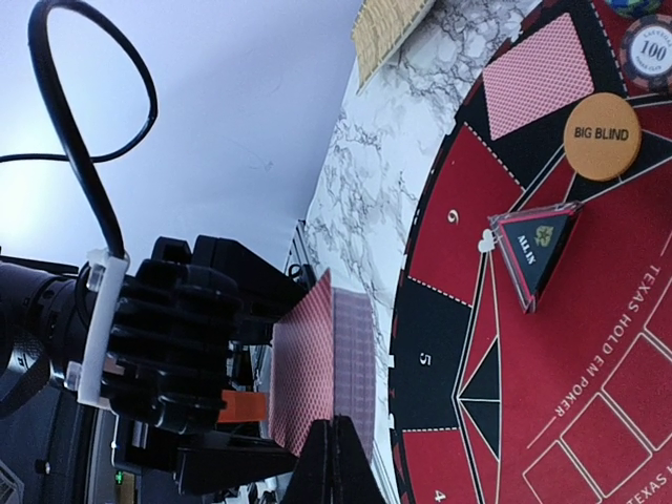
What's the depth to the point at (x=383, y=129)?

0.398m

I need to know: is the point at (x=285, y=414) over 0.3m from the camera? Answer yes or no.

no

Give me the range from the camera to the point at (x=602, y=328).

0.141m

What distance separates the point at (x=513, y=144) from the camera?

0.211m

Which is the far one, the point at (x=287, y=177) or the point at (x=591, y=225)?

the point at (x=287, y=177)

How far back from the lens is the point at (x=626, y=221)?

0.134m

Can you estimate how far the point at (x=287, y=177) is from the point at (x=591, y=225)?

0.549m

